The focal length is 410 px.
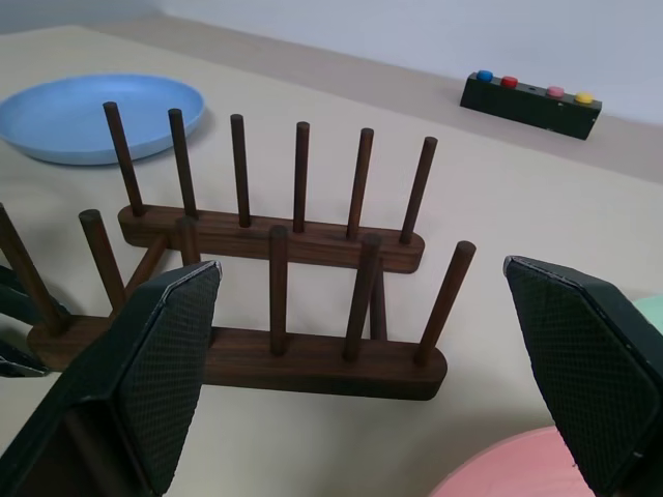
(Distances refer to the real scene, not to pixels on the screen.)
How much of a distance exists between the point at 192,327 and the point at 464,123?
0.520 m

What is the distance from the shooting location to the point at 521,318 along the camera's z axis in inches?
3.80

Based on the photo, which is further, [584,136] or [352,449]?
[584,136]

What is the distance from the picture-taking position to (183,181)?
0.875 ft

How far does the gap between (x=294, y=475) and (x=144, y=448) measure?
13.0 centimetres

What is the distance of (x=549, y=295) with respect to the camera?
8.2cm

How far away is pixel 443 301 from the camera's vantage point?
0.167 meters

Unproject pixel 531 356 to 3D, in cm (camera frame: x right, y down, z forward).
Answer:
(4.6, 2.4, 9.2)

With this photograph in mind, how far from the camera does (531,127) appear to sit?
0.536 m

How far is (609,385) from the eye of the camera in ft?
0.214

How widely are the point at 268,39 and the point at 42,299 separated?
718mm

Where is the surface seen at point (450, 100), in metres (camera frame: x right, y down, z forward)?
(0.178, -0.212, 0.586)

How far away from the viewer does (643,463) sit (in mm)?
60

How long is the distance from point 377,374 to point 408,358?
1.9 cm

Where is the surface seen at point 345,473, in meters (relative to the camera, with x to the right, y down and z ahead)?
(0.008, 0.097, 0.176)

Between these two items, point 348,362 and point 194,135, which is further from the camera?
point 194,135

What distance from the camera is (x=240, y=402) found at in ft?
0.658

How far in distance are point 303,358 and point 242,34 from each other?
29.75 inches

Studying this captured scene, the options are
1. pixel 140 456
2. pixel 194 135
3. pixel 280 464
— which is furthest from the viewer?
pixel 194 135

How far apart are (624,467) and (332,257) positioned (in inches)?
8.84

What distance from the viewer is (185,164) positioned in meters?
0.249

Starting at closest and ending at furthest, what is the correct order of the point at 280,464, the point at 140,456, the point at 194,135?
the point at 140,456 → the point at 280,464 → the point at 194,135
